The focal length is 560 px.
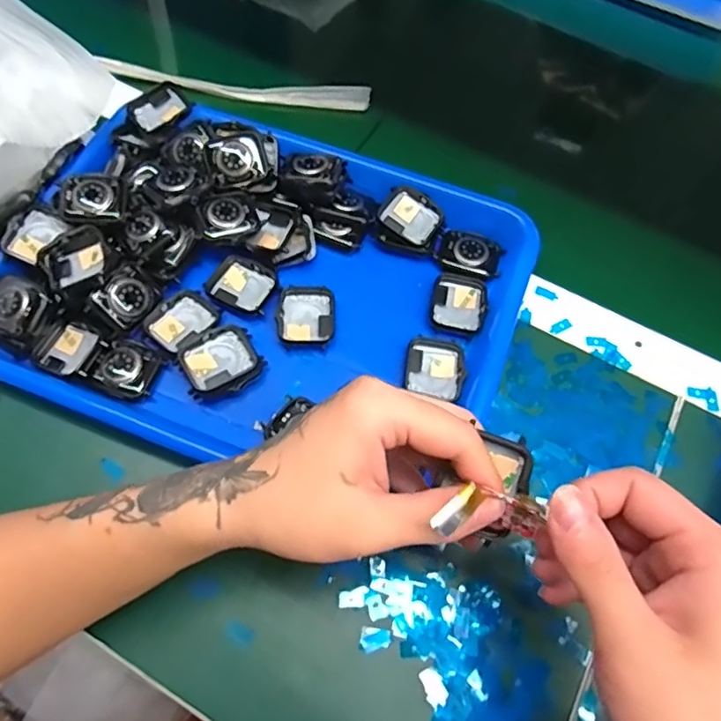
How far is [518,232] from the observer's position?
0.40m

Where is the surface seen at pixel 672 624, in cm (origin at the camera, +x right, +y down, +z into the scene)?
(10.9, 9.2, 19.4)

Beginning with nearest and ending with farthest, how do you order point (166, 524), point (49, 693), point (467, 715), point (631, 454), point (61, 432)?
point (166, 524) → point (467, 715) → point (631, 454) → point (61, 432) → point (49, 693)

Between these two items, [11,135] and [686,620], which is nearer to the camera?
[686,620]

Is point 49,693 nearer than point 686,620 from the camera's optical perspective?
No

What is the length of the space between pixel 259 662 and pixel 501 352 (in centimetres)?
22.6

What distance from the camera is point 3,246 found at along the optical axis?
361 millimetres

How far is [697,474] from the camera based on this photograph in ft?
1.15

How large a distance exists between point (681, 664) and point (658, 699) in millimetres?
13

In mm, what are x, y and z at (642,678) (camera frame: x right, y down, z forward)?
(93, 104, 183)

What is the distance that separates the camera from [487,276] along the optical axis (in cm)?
39.9

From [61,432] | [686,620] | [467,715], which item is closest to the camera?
[686,620]

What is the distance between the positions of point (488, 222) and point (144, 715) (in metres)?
0.85

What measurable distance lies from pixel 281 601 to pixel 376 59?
2.22 meters

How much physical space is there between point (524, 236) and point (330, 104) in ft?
0.71

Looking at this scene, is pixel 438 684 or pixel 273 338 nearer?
pixel 438 684

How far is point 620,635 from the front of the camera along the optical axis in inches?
7.45

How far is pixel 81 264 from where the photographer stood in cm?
36.0

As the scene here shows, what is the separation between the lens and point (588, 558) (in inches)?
7.94

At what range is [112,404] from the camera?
1.129ft

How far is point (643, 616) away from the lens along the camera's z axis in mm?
189

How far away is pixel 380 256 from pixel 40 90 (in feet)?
0.84

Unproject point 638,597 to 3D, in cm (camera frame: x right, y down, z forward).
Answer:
(9.6, 8.2, 19.3)
